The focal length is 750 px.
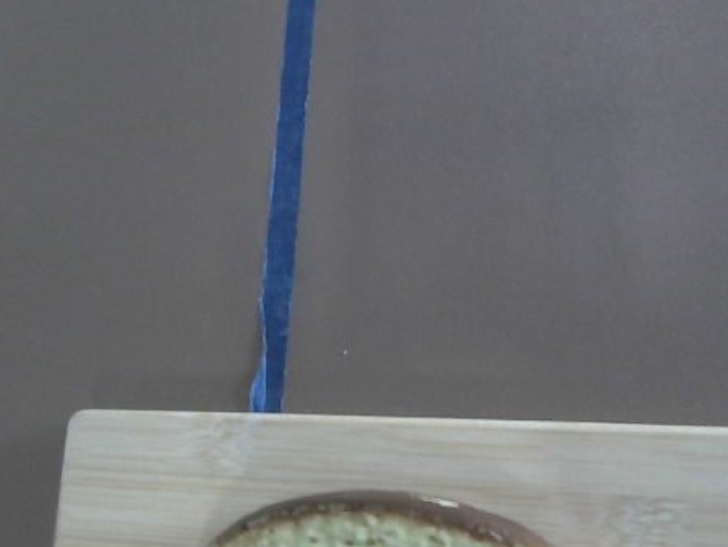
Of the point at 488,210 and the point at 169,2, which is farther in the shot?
the point at 169,2

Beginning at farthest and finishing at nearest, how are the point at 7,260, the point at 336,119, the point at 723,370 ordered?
the point at 7,260
the point at 336,119
the point at 723,370

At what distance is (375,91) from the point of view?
0.239m

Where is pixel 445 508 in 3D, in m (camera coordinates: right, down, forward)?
(0.019, 0.055, 0.174)

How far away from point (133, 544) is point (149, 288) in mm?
79

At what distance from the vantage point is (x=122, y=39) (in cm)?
26.8

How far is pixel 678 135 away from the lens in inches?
8.35

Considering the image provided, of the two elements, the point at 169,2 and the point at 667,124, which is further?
the point at 169,2

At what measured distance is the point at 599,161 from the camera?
0.216 metres

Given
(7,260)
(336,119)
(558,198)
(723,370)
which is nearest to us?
(723,370)

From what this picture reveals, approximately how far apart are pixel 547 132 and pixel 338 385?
0.098 m

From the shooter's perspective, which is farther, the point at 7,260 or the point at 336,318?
the point at 7,260

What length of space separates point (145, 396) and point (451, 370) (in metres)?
0.097

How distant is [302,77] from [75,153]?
84mm

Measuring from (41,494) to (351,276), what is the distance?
120 mm

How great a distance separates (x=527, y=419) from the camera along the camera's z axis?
0.677ft

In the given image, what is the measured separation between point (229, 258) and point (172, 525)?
0.081 metres

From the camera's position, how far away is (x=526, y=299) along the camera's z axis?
21.4 centimetres

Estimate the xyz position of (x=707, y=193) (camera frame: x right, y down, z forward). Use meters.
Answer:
(0.096, -0.022, 0.207)

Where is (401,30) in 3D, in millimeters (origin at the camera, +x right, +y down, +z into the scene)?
(12, -78, 241)

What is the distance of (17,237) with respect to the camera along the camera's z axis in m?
0.262

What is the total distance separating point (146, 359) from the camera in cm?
24.0

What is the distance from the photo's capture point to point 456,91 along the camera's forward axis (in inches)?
9.14
